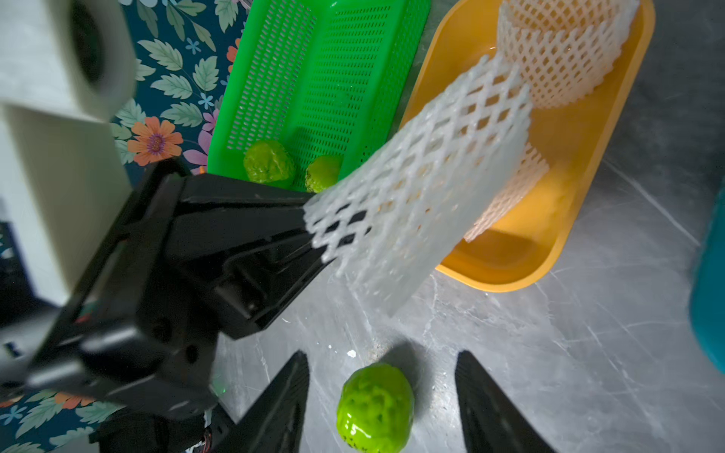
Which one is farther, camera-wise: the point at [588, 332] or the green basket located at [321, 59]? the green basket located at [321, 59]
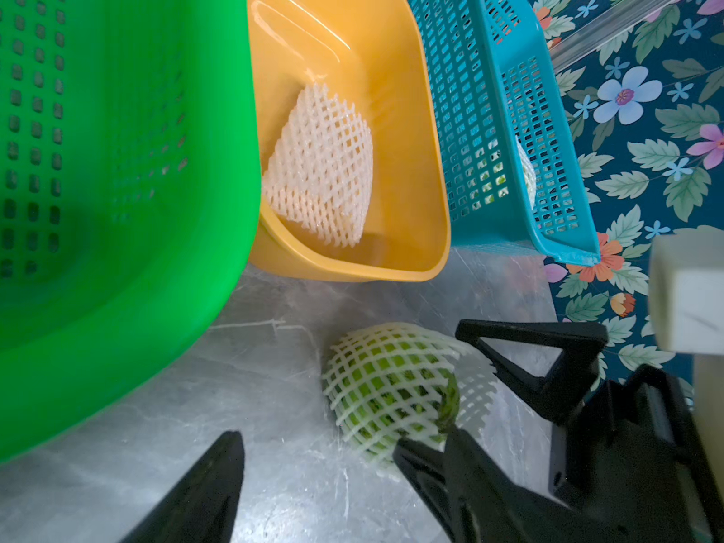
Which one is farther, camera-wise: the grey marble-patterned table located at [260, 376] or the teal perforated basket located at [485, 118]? the teal perforated basket
